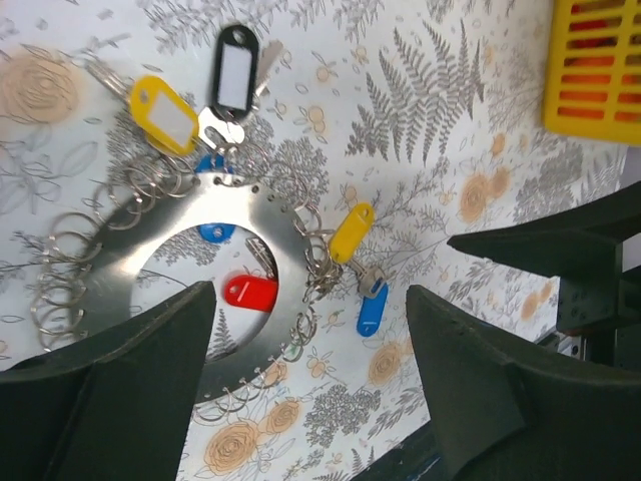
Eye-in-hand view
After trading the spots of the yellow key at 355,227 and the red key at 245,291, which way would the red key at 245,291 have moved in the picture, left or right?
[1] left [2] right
[2] right
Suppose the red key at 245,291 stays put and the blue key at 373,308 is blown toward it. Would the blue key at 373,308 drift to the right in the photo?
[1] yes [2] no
[2] no
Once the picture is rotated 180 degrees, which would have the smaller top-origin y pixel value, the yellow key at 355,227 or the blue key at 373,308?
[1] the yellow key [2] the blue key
[2] the blue key
